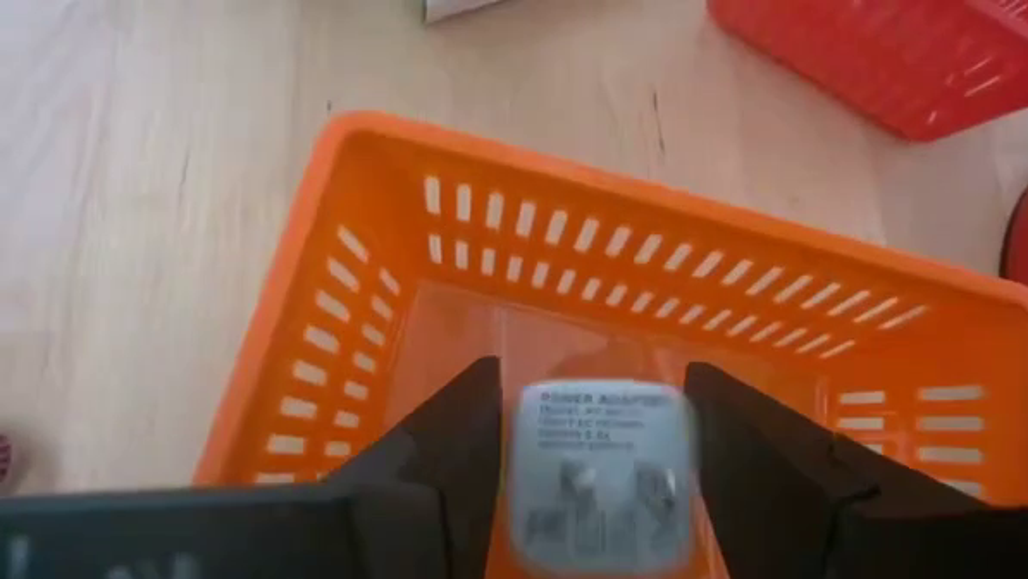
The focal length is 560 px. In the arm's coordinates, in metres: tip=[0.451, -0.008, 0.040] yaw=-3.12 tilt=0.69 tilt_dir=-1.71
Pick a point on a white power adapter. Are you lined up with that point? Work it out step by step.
White power adapter: pixel (600, 469)
Where the gripper would land if it went straight down: (603, 405)
Gap right in the picture ~ -0.003 m
Gap up in the picture ~ -0.013 m
Picture right, in the arm's axes = (cos(yaw), sin(yaw)) = (cos(-3.12), sin(-3.12)) = (-1.000, -0.022)
Picture up, in the arm's axes = (-sin(yaw), cos(yaw)) = (0.022, -1.000)
Move = gap right * picture right + gap up * picture up = -0.003 * (-1.000, -0.022) + (-0.013) * (0.022, -1.000) = (0.003, 0.013) m
New position = tip + move = (0.451, -0.008) + (0.003, 0.013) = (0.454, 0.005) m
Length of the move = sqrt(0.003**2 + 0.013**2) = 0.013 m
Lined up (within 0.02 m)? 0.013 < 0.02, so yes
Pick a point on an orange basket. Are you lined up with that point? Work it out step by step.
Orange basket: pixel (345, 328)
Where the gripper would land if it went straight down: (603, 405)
Gap right in the picture ~ -0.053 m
Gap up in the picture ~ 0.017 m
Picture right, in the arm's axes = (cos(yaw), sin(yaw)) = (cos(-3.12), sin(-3.12)) = (-1.000, -0.022)
Picture up, in the arm's axes = (-sin(yaw), cos(yaw)) = (0.022, -1.000)
Move = gap right * picture right + gap up * picture up = -0.053 * (-1.000, -0.022) + 0.017 * (0.022, -1.000) = (0.053, -0.016) m
New position = tip + move = (0.451, -0.008) + (0.053, -0.016) = (0.504, -0.024) m
Length of the move = sqrt(0.053**2 + (-0.016)**2) = 0.055 m
Lined up (within 0.02 m)? 0.055 >= 0.02, so no
